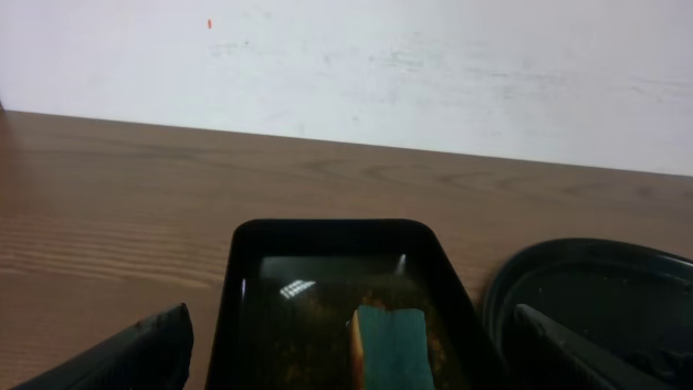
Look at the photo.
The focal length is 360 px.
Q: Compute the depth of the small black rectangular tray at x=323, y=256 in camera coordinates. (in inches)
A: approx. 14.0 in
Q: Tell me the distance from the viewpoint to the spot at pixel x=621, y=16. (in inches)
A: approx. 20.1 in
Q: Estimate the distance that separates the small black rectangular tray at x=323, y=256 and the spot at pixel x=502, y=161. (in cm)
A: approx. 40.8 cm
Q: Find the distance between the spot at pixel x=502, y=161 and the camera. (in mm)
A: approx. 615 mm
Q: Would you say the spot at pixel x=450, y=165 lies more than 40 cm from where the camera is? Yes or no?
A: yes
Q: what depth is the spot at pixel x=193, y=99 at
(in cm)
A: approx. 57.4 cm
